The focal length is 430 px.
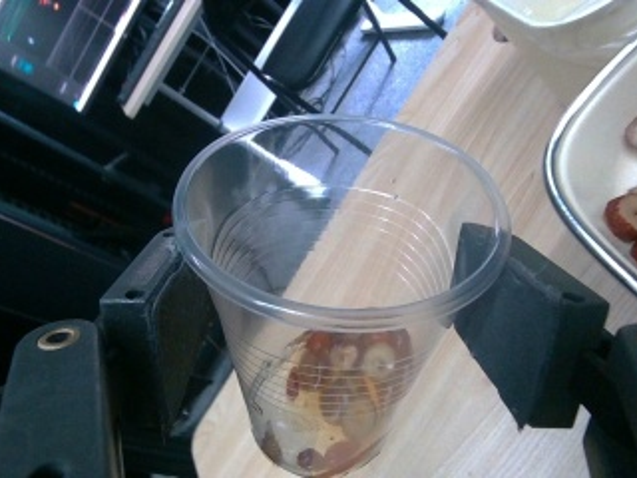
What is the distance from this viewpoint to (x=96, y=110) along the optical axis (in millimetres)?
1634

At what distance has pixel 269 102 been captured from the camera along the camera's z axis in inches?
70.49

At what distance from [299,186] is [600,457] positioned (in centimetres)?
9.0

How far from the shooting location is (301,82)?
1.240m

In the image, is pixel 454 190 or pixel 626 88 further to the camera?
pixel 626 88

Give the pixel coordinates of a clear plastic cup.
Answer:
[339, 230]

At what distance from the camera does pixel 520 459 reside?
0.804 ft

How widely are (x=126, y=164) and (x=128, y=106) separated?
8.96 inches

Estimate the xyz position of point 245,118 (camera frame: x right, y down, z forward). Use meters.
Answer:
(-0.303, -0.499, 1.774)

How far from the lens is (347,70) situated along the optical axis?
1.947 meters

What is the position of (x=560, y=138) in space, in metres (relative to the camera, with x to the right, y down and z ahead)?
(0.089, -0.037, 0.164)

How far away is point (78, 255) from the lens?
1272 mm

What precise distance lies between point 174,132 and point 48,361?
2041mm

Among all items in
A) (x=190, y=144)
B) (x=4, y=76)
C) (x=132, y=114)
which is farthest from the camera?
(x=190, y=144)

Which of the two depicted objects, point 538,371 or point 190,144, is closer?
point 538,371

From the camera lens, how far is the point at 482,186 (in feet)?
0.309

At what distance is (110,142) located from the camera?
171.5cm

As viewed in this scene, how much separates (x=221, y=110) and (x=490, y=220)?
6.729 feet
